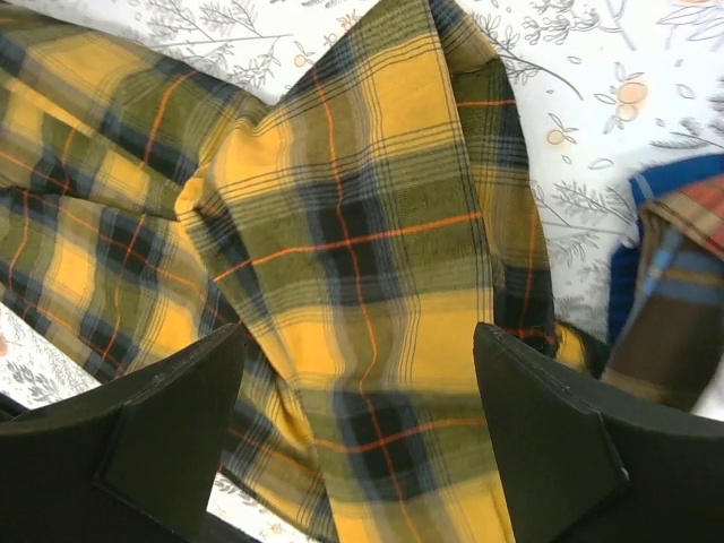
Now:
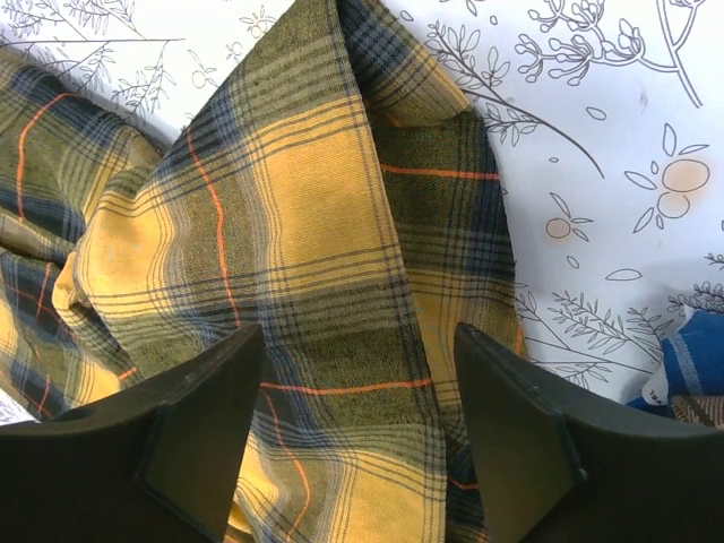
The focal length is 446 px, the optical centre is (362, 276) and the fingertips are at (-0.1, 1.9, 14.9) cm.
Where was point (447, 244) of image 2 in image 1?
[483, 146]
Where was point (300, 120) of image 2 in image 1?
[398, 48]
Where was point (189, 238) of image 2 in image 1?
[307, 138]
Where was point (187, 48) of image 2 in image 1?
[293, 40]
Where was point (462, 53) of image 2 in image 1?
[489, 30]
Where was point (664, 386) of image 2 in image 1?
[636, 234]
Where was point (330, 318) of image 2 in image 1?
[414, 172]
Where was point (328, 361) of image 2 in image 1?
[410, 205]
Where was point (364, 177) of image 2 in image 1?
[440, 78]
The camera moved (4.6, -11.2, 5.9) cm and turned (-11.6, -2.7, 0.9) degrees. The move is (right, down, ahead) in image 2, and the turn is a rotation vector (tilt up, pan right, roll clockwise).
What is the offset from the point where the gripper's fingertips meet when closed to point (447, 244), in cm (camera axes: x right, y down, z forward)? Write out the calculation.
Same point in image 1: (483, 146)
Lens distortion: small
With the camera's turn undone = (483, 146) rotated by (11.6, 2.7, -0.9) degrees = (515, 35)
Parallax in y = 35 - 244 = -209 px
Pixels from centre = 35 - 276 = -241 px
Depth = (focal length * move down - pixels from centre * move ahead) / parallax = (446 * (-11.2) - (-241) * 5.9) / (-209) = (-4995.2 - (-1421.9)) / (-209) = -3573.3 / (-209) = 17.1 cm
Right of the camera = (x - centre x) * depth / focal length = (447 - 362) * 17.1 / 446 = 3.3 cm
Down from the camera = (y - centre y) * depth / focal length = (244 - 276) * 17.1 / 446 = -1.2 cm
Offset = (right, down, depth) - fingertips = (3.3, -1.2, 17.1) - (-0.1, 1.9, 14.9) = (3.4, -3.1, 2.2) cm
Between the fingers? no
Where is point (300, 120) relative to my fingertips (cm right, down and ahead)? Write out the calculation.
Same point in image 1: (398, 48)
Lens distortion: small
With the camera's turn undone = (398, 48) rotated by (11.6, 2.7, -0.9) degrees = (421, -84)
Parallax in y = -84 - 120 = -204 px
Pixels from centre = -84 - 276 = -360 px
Depth = (focal length * move down - pixels from centre * move ahead) / parallax = (446 * (-11.2) - (-360) * 5.9) / (-204) = (-4995.2 - (-2124)) / (-204) = -2871.2 / (-204) = 14.1 cm
Right of the camera = (x - centre x) * depth / focal length = (300 - 362) * 14.1 / 446 = -2.0 cm
Down from the camera = (y - centre y) * depth / focal length = (120 - 276) * 14.1 / 446 = -4.9 cm
Offset = (right, down, depth) - fingertips = (-2.0, -4.9, 14.1) - (-0.1, 1.9, 14.9) = (-1.9, -6.8, -0.8) cm
Between the fingers? no
